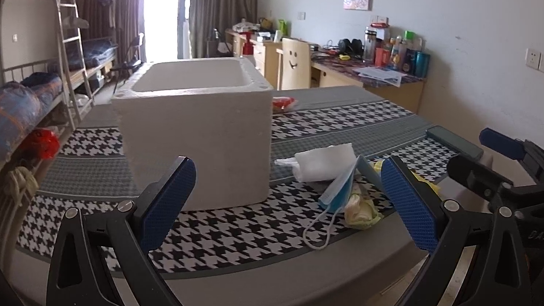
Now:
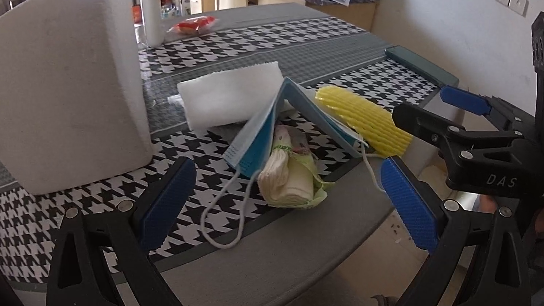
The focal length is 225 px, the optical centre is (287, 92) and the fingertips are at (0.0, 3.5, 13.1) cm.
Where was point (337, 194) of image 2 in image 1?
[384, 225]
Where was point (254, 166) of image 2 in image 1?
[337, 206]
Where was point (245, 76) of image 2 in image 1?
[333, 152]
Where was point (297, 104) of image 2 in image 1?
[363, 172]
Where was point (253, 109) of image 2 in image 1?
[337, 173]
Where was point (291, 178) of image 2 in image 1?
[361, 210]
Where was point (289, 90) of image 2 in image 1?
[362, 163]
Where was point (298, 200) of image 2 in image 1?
[365, 220]
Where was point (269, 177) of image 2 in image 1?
[351, 207]
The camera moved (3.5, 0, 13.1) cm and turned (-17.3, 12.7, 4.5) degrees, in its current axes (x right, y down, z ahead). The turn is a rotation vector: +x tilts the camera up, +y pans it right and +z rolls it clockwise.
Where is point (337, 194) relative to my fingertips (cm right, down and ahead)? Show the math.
Match in image 1: (384, 225)
Lens distortion: too large to triangulate
Depth ≈ 16.8 cm
Right of the camera ≈ 4.1 cm
Down from the camera ≈ 8.3 cm
Offset = (right, down, depth) - fingertips = (4.1, 8.3, 16.8) - (0.0, 3.5, 13.1) = (4.1, 4.8, 3.7) cm
Is that point where the fingertips would close? no
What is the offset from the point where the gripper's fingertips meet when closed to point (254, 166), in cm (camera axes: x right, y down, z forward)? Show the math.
Match in image 1: (337, 206)
Lens distortion: too large to triangulate
Depth ≈ 16.3 cm
Right of the camera ≈ -2.5 cm
Down from the camera ≈ 5.6 cm
Offset = (right, down, depth) - fingertips = (-2.5, 5.6, 16.3) - (0.0, 3.5, 13.1) = (-2.5, 2.1, 3.2) cm
Is that point where the fingertips would close? no
